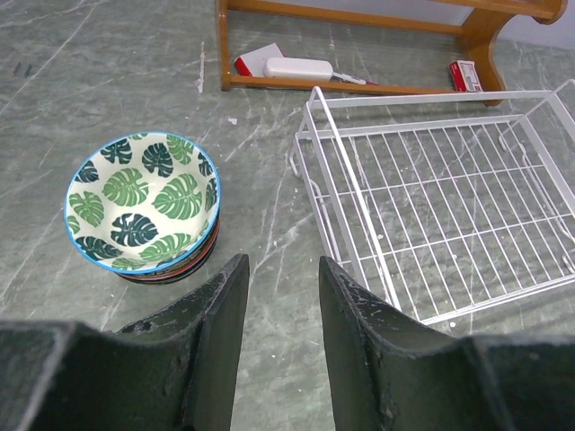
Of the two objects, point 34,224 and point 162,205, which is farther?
point 34,224

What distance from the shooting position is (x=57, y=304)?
0.354 metres

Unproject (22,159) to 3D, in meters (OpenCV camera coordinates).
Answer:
(-0.310, -0.069, 0.407)

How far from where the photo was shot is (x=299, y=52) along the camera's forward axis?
1.916 ft

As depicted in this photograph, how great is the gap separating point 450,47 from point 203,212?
2.100 feet

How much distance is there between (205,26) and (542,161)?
597mm

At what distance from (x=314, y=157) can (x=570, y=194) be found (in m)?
0.422

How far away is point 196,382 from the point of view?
0.242ft

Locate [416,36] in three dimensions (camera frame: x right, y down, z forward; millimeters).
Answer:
(251, -351, 674)

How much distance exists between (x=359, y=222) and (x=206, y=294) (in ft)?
1.289

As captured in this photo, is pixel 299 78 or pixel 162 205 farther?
pixel 299 78

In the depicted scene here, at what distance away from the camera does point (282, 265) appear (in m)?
0.425

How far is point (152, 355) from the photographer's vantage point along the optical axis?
2.10 inches

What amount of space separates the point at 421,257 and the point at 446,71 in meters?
0.391

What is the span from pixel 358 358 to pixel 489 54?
0.731 meters

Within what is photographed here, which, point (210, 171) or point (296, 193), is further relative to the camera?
point (296, 193)

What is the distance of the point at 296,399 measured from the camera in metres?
0.368

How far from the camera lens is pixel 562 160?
0.625m

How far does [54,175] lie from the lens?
0.408 m

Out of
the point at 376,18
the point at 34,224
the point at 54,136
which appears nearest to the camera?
the point at 34,224

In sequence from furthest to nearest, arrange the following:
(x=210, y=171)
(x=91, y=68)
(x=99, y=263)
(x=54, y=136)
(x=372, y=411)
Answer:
(x=91, y=68), (x=54, y=136), (x=210, y=171), (x=99, y=263), (x=372, y=411)

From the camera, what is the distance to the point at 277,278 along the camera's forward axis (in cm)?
41.7

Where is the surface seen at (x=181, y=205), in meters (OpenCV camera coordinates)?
(-0.096, -0.012, 0.322)
